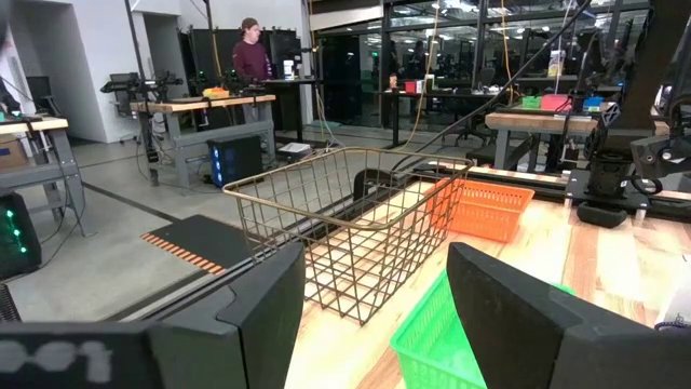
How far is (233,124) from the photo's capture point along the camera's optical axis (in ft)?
11.593

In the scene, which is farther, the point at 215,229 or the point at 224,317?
the point at 215,229

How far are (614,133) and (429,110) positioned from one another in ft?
11.862

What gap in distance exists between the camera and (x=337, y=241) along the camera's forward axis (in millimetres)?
541

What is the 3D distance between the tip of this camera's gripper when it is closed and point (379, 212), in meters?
0.534

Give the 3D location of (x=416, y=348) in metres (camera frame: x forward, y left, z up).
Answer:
(0.288, -0.056, -0.125)

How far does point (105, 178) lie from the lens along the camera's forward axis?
373.4 centimetres

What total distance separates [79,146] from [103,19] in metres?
1.760

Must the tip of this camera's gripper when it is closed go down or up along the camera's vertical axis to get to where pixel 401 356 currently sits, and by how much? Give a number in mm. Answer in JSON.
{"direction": "down", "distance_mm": 96}

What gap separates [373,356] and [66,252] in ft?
8.602

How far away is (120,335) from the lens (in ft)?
0.117

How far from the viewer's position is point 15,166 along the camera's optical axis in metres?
2.009

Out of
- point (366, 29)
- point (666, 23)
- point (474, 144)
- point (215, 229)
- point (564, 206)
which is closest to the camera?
point (666, 23)

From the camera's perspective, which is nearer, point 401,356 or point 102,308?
point 401,356

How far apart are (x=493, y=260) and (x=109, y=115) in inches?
221.80

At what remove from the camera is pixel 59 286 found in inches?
72.22

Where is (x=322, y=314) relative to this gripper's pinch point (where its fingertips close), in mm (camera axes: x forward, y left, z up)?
(266, 38, -108)

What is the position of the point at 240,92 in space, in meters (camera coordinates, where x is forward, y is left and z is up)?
(3.279, 1.013, 0.984)

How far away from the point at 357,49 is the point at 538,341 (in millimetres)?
4980

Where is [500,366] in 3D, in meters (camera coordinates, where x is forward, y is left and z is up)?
(0.077, -0.034, -0.038)

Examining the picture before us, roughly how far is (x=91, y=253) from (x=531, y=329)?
270.0 cm

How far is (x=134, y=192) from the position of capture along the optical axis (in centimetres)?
327.7

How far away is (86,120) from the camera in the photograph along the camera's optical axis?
4669 mm

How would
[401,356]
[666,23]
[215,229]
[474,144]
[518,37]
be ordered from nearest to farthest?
[401,356] < [666,23] < [215,229] < [518,37] < [474,144]

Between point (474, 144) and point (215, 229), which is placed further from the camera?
point (474, 144)

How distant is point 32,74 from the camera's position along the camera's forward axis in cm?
457.7

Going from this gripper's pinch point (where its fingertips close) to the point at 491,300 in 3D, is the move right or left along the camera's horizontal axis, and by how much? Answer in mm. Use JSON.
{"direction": "right", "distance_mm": 23}
